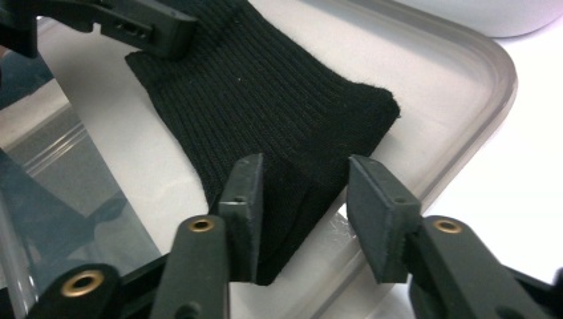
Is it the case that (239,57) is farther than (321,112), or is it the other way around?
(239,57)

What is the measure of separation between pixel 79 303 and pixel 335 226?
8.5cm

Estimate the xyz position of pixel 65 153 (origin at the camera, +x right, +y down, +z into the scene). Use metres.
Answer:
(-0.123, -0.004, 0.164)

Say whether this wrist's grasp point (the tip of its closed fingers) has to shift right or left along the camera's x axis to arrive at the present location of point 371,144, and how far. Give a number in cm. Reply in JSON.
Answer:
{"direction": "right", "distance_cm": 2.4}

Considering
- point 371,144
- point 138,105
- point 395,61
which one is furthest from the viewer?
point 138,105

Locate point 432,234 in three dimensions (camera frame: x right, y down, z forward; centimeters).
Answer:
(3.3, 1.6, 6.3)

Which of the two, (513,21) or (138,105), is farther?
(138,105)

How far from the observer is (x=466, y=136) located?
0.122m

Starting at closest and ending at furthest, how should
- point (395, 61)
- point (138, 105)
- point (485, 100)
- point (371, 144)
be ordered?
point (371, 144) < point (485, 100) < point (395, 61) < point (138, 105)

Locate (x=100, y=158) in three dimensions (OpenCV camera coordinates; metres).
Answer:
(-0.099, -0.001, 0.157)

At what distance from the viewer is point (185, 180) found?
0.140 meters

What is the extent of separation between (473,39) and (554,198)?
0.270 feet

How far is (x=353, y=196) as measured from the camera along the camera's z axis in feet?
0.295

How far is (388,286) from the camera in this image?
0.101 meters

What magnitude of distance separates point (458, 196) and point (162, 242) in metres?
0.124

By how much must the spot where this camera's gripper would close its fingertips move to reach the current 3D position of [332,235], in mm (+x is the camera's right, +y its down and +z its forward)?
(12, 21, 1)

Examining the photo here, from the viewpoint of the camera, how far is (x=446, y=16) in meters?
0.146

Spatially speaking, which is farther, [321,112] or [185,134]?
[185,134]

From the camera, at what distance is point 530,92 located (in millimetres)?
126

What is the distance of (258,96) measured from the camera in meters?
0.142

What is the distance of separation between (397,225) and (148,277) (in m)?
0.057

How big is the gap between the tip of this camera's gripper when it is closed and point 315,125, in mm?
24

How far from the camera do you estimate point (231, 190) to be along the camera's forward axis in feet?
0.253

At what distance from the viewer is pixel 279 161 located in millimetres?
110

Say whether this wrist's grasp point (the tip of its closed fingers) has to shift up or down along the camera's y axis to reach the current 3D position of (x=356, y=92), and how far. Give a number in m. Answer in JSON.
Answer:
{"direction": "up", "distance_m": 0.037}

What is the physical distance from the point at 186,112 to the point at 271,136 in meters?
0.055
